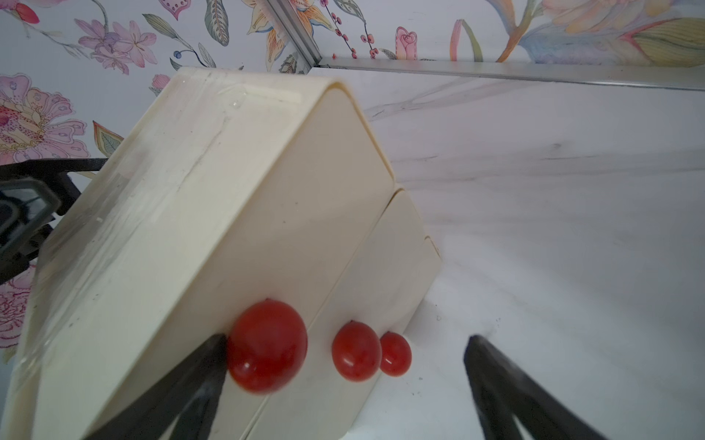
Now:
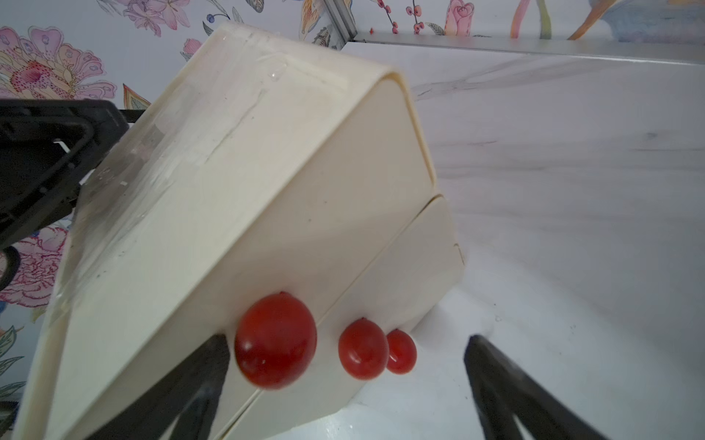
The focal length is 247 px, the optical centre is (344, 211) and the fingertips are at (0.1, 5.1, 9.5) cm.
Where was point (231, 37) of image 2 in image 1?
[190, 79]
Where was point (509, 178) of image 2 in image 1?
[449, 189]
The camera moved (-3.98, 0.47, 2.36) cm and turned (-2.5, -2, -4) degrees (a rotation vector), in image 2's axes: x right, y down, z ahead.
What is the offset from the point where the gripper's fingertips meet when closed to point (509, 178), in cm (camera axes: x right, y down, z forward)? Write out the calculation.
Match in image 1: (449, 189)
Lens distortion: small
Without the rotation = (449, 189) rotated by (2.5, 2, 4) degrees = (462, 186)
Parallax in x = 462 − 509 = -47 px
Pixels from centre = 462 − 344 = 118 px
Depth = (focal length × move right − pixels from centre × move ahead) ÷ parallax = (247 × (-3.98) − 118 × 2.36) ÷ (-47) = (-983.06 − 278.48) ÷ (-47) = -1261.54 ÷ (-47) = 26.8 cm
Right of the camera ≈ 18.0 cm
Down from the camera ≈ -3.3 cm
Offset = (right, down, depth) − fingertips = (18.0, -3.3, 26.8) − (0.1, 5.1, 9.5) = (17.9, -8.4, 17.3) cm
If I closed now, would that point be between the fingertips? no
